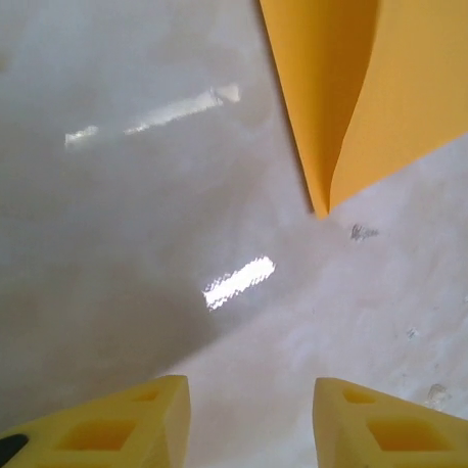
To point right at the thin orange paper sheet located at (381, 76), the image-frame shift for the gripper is up.
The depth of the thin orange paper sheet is 0.122 m.
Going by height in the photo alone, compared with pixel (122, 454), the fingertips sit higher.
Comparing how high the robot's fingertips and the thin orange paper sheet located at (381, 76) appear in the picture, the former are lower.
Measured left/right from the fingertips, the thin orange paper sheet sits 0.039 m right.
